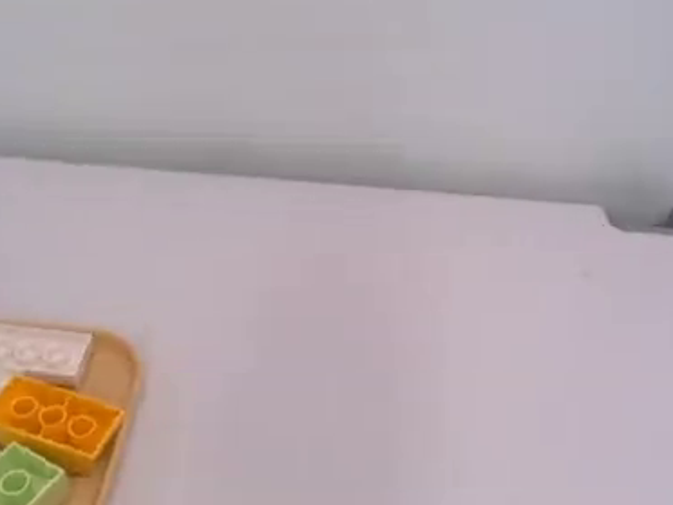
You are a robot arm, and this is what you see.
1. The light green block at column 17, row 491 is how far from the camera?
About 302 millimeters
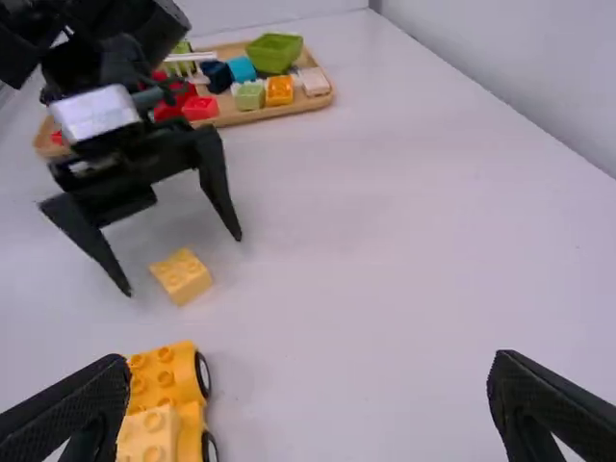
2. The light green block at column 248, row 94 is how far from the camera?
About 473 millimeters
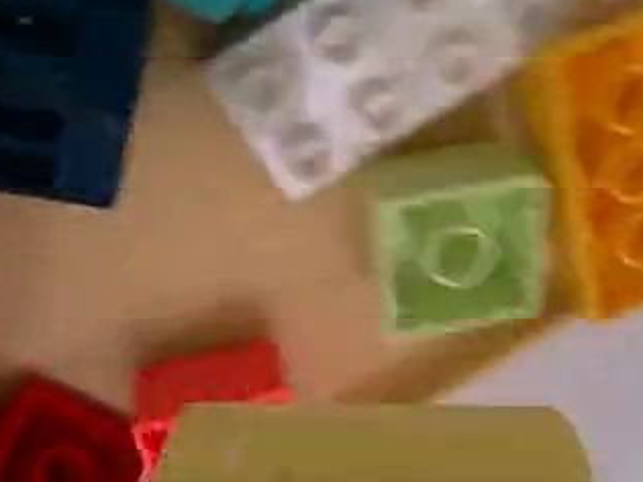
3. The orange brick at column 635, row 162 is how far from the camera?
About 159 millimeters
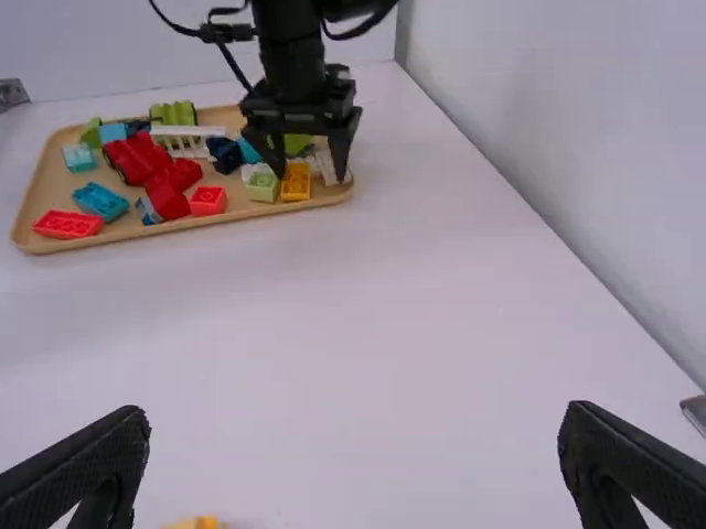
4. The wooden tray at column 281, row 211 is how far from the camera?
About 497 millimeters
